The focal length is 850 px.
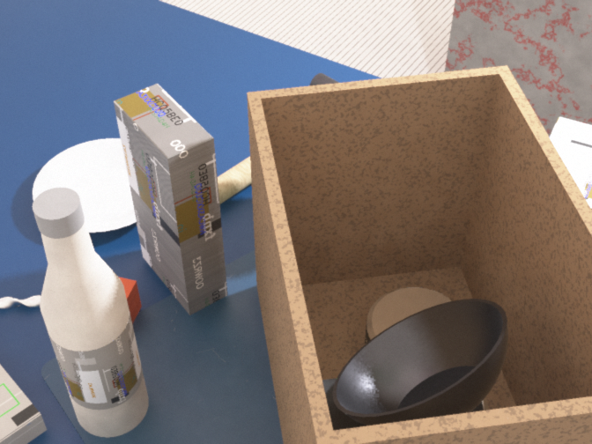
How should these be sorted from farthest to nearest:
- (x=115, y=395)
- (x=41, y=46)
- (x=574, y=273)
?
(x=41, y=46) → (x=115, y=395) → (x=574, y=273)

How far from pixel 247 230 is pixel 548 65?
4.365 feet

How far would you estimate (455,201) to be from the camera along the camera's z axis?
736mm

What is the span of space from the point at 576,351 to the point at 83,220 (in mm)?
334

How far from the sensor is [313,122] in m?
0.65

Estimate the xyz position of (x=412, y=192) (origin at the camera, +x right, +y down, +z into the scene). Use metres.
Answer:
(0.098, -0.025, 0.720)

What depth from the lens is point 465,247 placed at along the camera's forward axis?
30.55 inches

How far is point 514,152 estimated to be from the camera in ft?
2.08

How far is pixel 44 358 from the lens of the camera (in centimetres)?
73.0

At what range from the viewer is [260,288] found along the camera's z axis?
2.423ft

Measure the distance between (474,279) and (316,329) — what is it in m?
0.15

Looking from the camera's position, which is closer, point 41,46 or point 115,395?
point 115,395

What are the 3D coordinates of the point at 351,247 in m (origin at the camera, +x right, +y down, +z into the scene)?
(0.049, 0.022, 0.756)

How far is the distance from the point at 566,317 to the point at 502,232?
11.7 cm

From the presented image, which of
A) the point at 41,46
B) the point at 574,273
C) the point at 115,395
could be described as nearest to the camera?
the point at 574,273

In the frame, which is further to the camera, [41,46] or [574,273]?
[41,46]

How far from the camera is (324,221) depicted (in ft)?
2.39

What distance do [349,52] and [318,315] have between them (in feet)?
5.78

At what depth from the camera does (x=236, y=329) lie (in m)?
0.75

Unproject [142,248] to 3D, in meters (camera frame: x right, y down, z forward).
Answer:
(-0.146, 0.026, 0.799)

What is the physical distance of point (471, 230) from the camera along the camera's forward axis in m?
0.75

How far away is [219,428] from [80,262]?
0.20m
